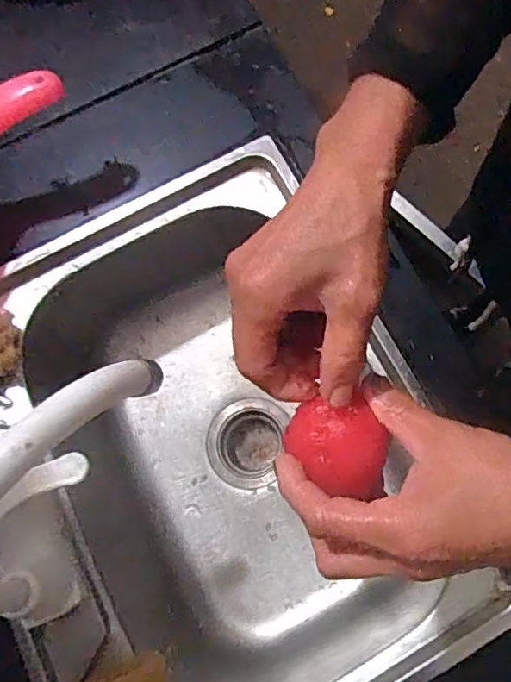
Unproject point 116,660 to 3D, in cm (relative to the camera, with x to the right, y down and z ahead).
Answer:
(-11.6, 27.4, 53.3)

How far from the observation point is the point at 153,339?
30.10 inches

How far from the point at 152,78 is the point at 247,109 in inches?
4.51

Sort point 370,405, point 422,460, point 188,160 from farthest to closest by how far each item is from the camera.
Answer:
1. point 188,160
2. point 370,405
3. point 422,460

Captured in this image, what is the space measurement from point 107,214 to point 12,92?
0.14 meters

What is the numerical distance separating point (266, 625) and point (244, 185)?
1.563 feet

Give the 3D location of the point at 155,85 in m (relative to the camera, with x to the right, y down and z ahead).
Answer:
(-0.109, -0.282, 0.636)

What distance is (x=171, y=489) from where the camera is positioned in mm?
728

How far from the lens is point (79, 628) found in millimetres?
536

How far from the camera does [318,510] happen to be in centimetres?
27.9

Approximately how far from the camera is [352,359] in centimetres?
28.2

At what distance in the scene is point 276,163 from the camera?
0.61 metres

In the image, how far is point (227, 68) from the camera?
635mm

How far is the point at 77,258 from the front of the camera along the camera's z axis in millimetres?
617

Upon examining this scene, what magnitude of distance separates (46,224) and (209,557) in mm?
415

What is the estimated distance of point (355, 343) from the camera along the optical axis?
0.918 feet

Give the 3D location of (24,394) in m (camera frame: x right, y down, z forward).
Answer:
(-0.221, 0.050, 0.595)

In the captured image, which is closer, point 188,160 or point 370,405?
point 370,405

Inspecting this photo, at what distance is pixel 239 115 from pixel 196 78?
6.9cm

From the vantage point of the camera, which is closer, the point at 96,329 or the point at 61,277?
the point at 61,277

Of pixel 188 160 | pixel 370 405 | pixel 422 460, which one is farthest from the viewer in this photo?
pixel 188 160

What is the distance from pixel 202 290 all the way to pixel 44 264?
0.21 meters
